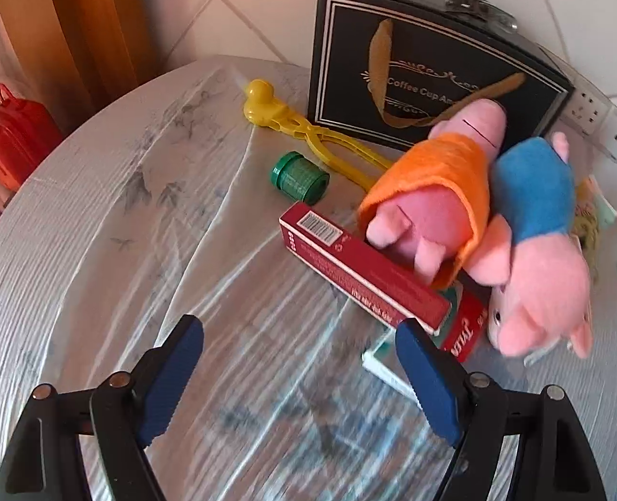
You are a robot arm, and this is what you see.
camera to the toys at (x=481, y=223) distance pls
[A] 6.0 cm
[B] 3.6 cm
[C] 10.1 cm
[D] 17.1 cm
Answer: D
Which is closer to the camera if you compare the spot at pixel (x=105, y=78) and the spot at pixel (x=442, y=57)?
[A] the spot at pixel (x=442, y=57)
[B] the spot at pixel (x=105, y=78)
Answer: A
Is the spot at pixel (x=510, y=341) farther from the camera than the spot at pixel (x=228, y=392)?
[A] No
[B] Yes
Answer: A
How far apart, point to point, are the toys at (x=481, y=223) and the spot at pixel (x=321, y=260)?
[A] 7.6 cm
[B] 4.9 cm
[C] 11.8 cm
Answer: C
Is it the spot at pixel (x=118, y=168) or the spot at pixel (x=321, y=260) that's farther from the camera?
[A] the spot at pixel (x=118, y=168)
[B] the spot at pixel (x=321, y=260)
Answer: A
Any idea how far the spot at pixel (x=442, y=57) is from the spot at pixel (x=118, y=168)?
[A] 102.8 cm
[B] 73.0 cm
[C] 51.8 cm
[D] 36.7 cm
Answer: D
